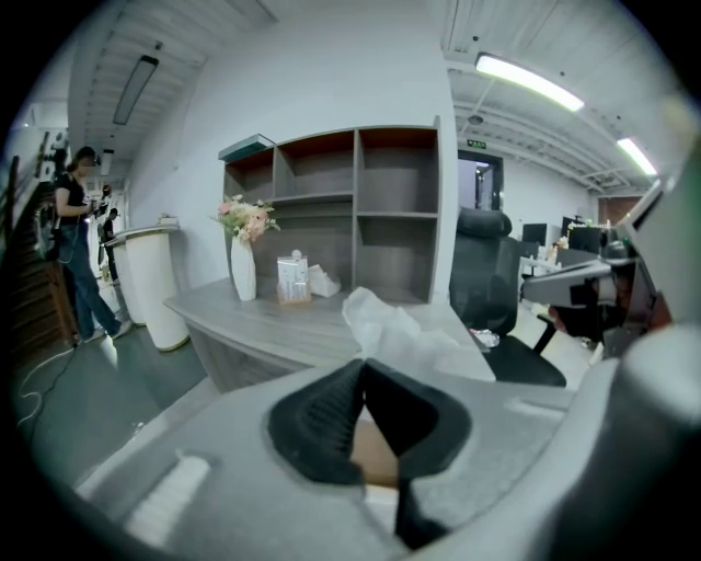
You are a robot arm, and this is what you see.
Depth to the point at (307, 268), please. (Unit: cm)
Roughly 50.2 cm
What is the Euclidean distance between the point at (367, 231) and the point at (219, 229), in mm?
Roughly 857 mm
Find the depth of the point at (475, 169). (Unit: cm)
Roughly 250.1 cm
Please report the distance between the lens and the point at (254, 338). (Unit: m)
Roughly 0.305 m
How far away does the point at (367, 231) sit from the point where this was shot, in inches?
Roughly 23.8 in
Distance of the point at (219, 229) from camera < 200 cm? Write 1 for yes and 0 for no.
1
